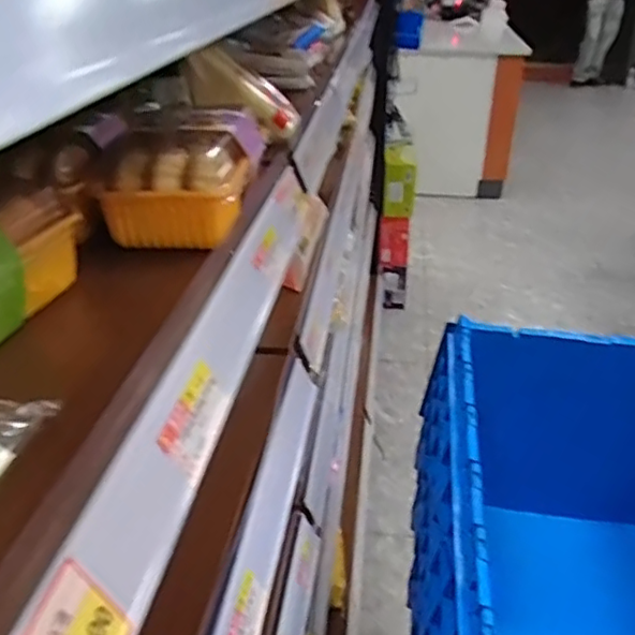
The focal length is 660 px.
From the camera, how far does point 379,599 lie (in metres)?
1.637

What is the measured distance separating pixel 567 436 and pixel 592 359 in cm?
20.4

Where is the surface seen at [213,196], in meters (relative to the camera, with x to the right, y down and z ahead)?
(-0.062, -0.073, 0.400)

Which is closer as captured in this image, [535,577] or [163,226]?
[163,226]

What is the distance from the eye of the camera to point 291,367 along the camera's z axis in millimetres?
656

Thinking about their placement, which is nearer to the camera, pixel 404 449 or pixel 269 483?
pixel 269 483

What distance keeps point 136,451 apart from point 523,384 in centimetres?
99.2

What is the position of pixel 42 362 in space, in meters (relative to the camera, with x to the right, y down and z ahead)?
(-0.148, 0.024, 0.358)

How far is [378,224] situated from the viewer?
2.658 meters

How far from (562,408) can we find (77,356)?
3.197ft

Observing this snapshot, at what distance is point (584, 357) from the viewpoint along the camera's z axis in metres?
1.067

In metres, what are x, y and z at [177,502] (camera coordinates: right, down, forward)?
(-0.058, 0.077, 0.275)

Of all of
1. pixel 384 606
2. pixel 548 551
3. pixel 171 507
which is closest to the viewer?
pixel 171 507

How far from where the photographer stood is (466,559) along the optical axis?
63.0 centimetres

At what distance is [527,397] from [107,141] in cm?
92.6

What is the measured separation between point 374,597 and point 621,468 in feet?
2.387

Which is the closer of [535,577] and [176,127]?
[176,127]

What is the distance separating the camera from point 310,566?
2.572 ft

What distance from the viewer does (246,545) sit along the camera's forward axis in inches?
18.81

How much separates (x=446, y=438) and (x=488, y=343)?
0.335 m

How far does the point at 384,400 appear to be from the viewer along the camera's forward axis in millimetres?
2328

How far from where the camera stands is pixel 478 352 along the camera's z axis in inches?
44.76

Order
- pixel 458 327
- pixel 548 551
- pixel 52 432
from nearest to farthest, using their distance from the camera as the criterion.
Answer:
pixel 52 432 < pixel 458 327 < pixel 548 551
